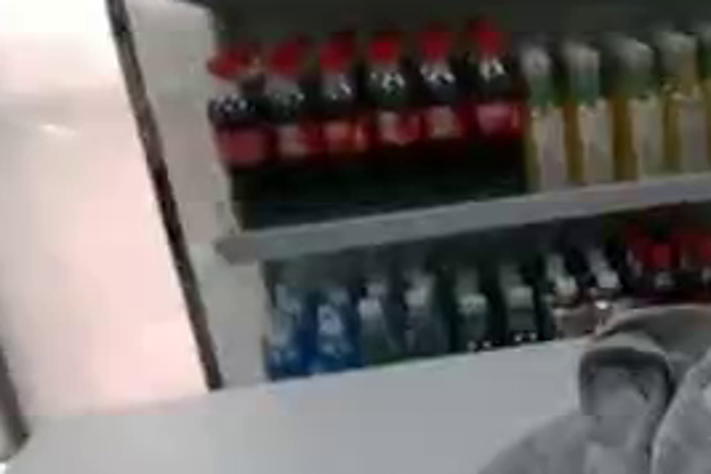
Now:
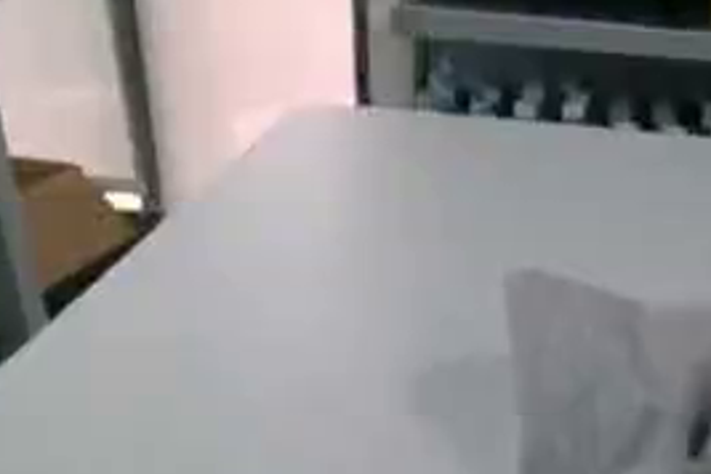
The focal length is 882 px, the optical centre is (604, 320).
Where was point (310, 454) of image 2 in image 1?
out of view
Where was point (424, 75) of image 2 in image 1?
[272, 289]
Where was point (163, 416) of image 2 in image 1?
out of view
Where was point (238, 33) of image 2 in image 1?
[87, 281]
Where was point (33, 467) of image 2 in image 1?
out of view
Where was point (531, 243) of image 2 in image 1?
out of view
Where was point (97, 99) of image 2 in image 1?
out of view
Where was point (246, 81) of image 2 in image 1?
[104, 325]
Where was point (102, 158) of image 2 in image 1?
out of view
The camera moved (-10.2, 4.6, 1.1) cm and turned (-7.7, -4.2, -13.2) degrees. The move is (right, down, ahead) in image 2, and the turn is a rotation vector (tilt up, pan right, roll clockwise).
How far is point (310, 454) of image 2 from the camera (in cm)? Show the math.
In image 1: out of view, so can't triangulate
Estimated depth ≈ 25.5 cm
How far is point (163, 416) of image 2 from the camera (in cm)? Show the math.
In image 1: out of view, so can't triangulate
Estimated depth ≈ 26.3 cm
